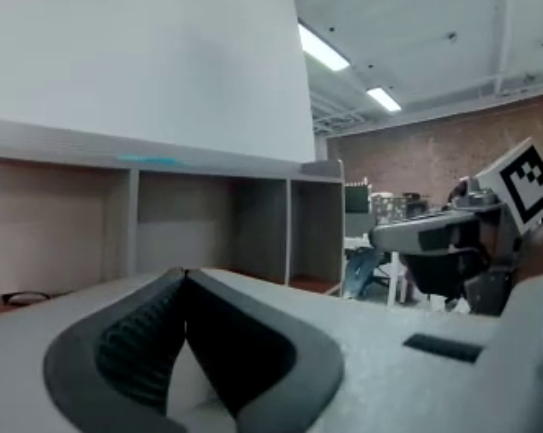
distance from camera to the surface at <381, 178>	5.30 m.
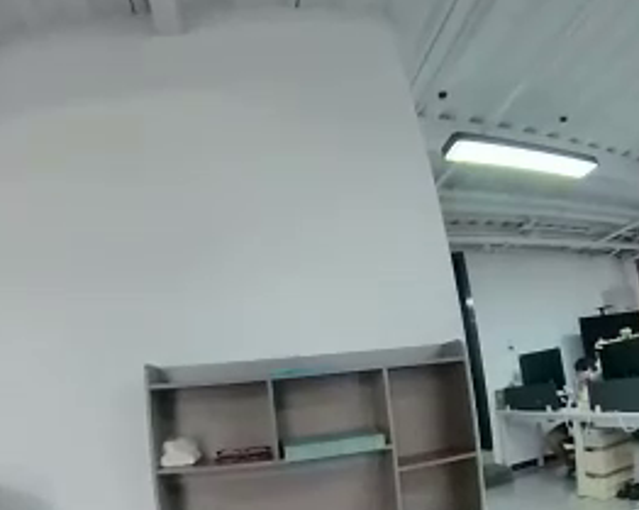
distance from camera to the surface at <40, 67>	1.28 m.
